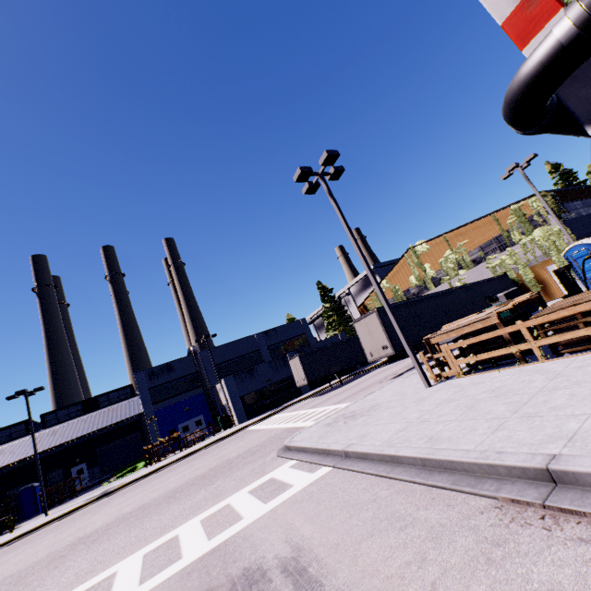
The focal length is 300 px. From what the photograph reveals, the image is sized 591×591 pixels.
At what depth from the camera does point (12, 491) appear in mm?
33125

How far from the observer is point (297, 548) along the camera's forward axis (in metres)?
4.79

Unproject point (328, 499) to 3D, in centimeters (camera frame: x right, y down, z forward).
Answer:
(67, 416, 604)

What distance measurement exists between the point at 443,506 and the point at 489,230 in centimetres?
2708

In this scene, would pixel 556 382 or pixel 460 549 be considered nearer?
pixel 460 549

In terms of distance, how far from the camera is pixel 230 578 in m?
4.76

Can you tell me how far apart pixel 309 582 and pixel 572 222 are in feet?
94.5

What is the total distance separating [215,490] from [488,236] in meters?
27.5

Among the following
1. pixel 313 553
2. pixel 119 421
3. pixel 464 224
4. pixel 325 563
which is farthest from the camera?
pixel 119 421

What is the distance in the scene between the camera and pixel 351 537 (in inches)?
175

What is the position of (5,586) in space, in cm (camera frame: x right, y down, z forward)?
(-959, 962, 976)

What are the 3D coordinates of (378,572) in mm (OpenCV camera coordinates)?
(1001, 3351, 3580)

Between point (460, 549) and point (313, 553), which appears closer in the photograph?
point (460, 549)

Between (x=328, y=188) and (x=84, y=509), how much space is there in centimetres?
2551

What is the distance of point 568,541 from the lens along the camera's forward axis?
2.92 m

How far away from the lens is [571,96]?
7105mm

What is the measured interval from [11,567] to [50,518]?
10.7 meters

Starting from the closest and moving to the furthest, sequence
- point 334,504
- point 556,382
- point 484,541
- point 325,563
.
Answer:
point 484,541 < point 325,563 < point 334,504 < point 556,382

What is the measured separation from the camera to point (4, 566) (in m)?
12.9

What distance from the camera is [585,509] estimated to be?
3.11 metres

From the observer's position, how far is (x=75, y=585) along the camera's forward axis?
7.25 m

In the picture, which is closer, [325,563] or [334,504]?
[325,563]

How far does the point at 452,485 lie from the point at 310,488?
3.58 m
